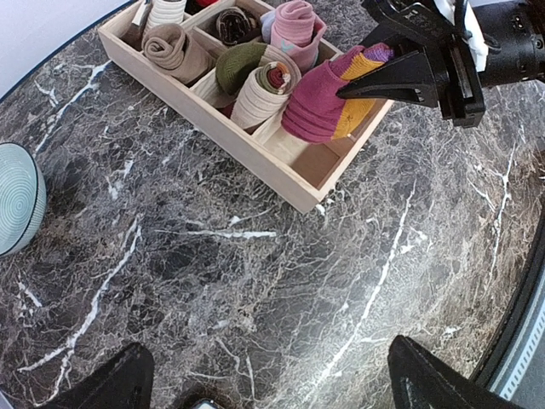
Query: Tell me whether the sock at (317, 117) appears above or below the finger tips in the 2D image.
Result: Above.
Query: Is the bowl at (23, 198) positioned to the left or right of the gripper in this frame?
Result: Left.
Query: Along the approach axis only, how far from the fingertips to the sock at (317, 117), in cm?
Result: About 16.8 centimetres.
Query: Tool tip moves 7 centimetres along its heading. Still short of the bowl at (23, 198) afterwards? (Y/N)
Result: Y.
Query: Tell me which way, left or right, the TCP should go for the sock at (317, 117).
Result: Right.
